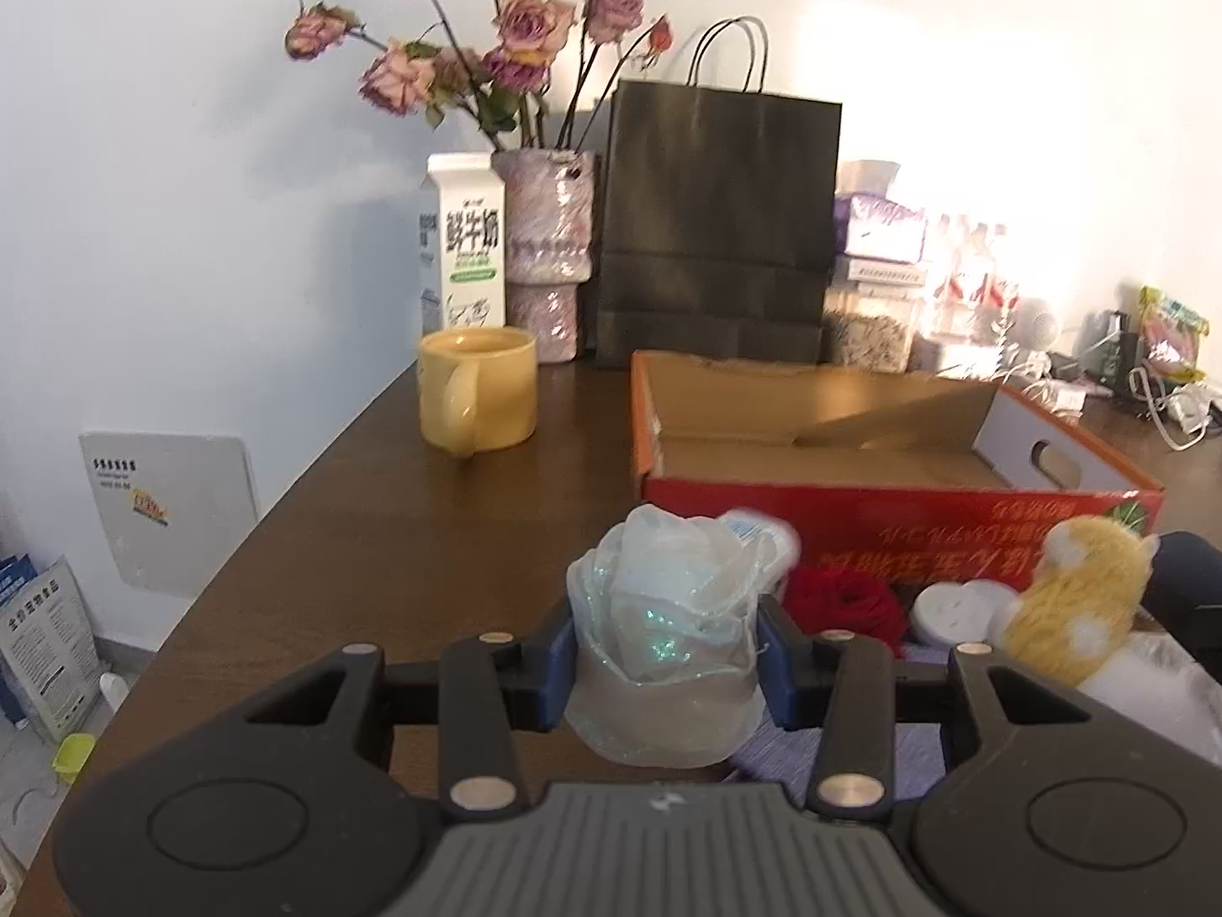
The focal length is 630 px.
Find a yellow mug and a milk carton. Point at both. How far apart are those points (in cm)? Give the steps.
Yellow mug: at (473, 374), depth ≈ 41.7 cm
Milk carton: at (460, 195), depth ≈ 55.3 cm
Gap in the image plane ≈ 20.9 cm
Depth gap = 55.3 − 41.7 = 13.6 cm
Straight-line distance = √(gap in the image plane² + depth gap²) = √(20.9² + 13.6²) = 24.9 cm
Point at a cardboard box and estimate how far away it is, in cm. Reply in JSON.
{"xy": [885, 503], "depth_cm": 28.5}
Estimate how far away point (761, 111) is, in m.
0.60
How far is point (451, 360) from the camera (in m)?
0.42
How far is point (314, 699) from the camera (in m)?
0.08
